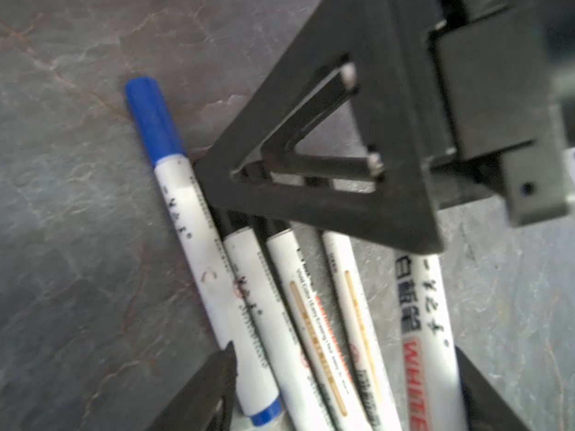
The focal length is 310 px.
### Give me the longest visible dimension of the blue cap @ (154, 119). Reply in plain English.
Along its longest axis, the blue cap @ (154, 119) measures 3.5 cm.

